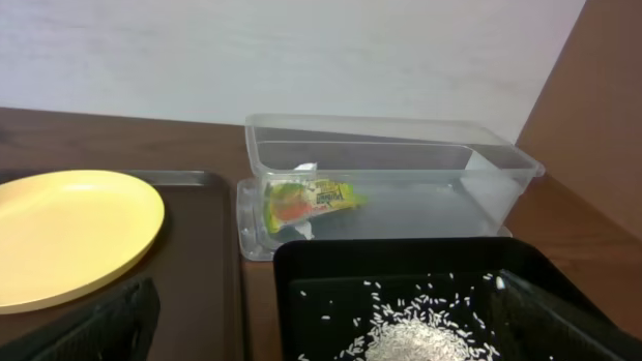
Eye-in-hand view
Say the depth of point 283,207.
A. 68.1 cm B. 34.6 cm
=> B.
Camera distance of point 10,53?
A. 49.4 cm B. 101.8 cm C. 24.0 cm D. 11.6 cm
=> A.
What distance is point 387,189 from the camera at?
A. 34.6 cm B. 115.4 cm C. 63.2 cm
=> A.
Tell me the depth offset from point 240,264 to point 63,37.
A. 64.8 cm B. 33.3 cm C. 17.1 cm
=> C.
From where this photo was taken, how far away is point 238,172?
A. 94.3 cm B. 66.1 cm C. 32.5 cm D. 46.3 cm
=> D.
